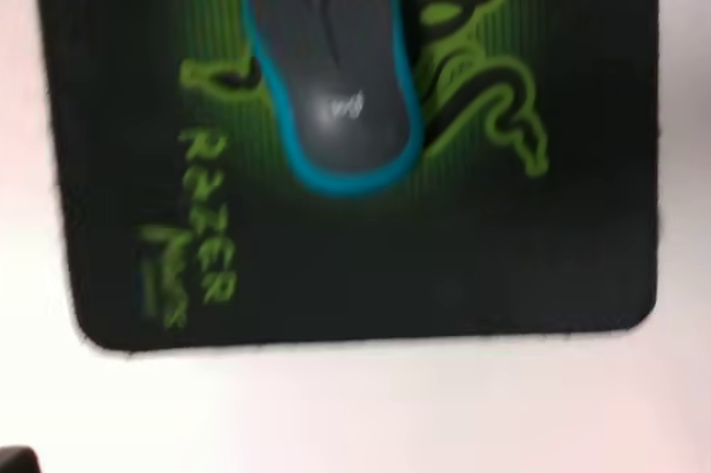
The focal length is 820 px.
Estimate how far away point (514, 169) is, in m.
0.343
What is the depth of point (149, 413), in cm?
35.7
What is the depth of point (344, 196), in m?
0.343
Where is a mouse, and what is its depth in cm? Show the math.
Position in the image: (324, 30)
Edge pixels: (270, 90), (409, 62)
Apparent size = sqrt((409 - 270)^2 + (90 - 62)^2) = 142 px
True size: about 5.3 cm
Depth = focal length * true size / apparent size = 820 * 5.3 / 142 = 30.6 cm
